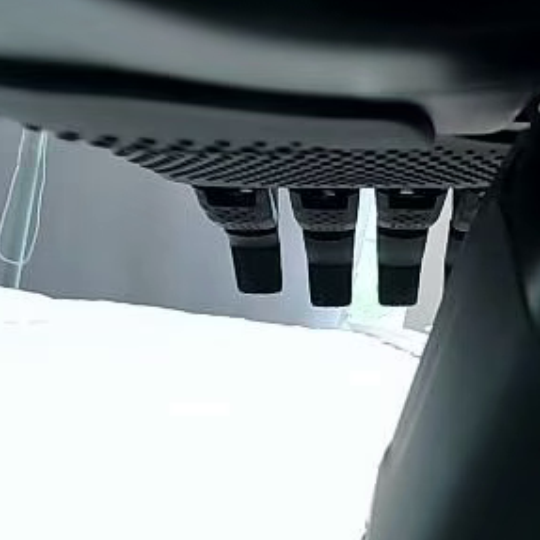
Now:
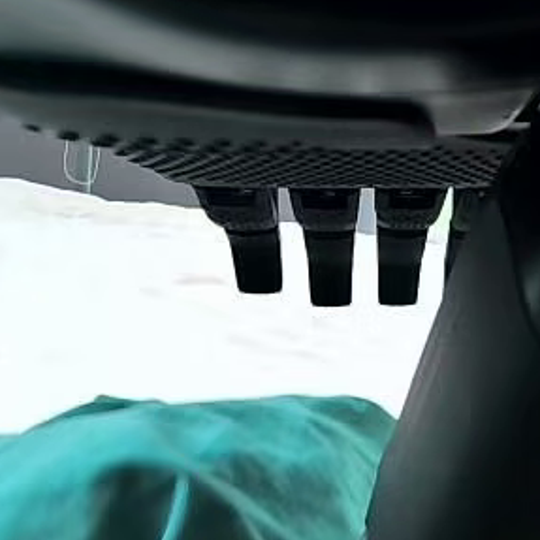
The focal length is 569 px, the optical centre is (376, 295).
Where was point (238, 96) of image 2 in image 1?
on the gripper
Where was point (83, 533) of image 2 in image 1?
out of view
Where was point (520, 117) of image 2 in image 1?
on the gripper
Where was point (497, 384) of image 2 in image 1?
on the gripper
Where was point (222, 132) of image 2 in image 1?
on the gripper
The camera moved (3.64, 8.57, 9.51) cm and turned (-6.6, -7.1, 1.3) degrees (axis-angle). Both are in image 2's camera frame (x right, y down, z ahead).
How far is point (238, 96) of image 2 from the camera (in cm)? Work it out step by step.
Same point in image 1: it moves with the camera, so can't triangulate
Estimated depth: about 6.1 cm
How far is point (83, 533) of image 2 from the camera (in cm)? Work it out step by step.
Same point in image 1: out of view, so can't triangulate
Estimated depth: about 10.5 cm
